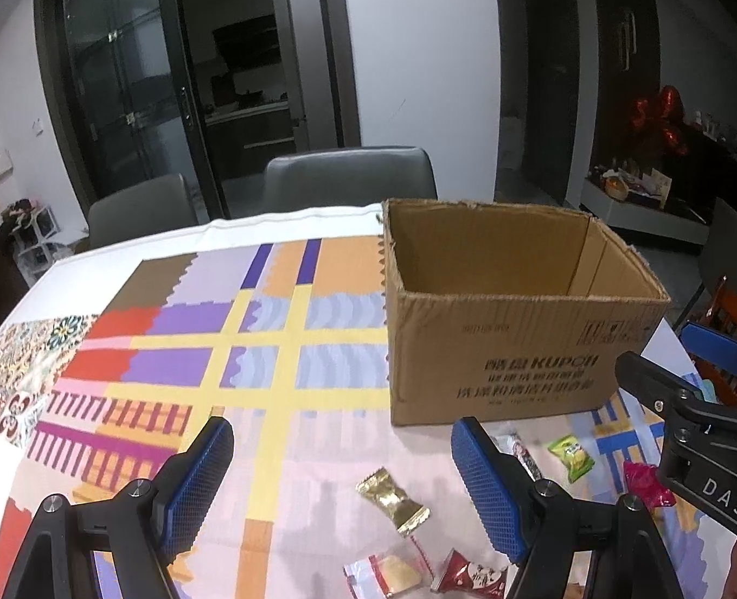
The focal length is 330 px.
How far from the camera would you say the open cardboard box at (514, 365) is? I need it in mm. Roughly is fine. Digits only.
Answer:
226
How much distance separates the camera from the red packet at (470, 576)? I need it in mm. Roughly is fine. Digits only.
Answer:
165
Looking at this photo, would you say the point at (364, 183) is nearer to the camera than the gold wrapper at (391, 500)?
Answer:
no
I need to know which of the point at (548, 160) and the point at (192, 74) is farther from the camera.
Answer:
point at (548, 160)
how much further back is the point at (72, 267) compared to the point at (292, 358)
I need it in mm. Roughly is fine. Digits only.
Answer:
280
What's the depth to the point at (174, 517)? I need it in mm. Roughly is fine. Digits only.
Answer:
57
So is the point at (530, 193) further from the camera than 1200 mm, would you say?
Answer:
yes
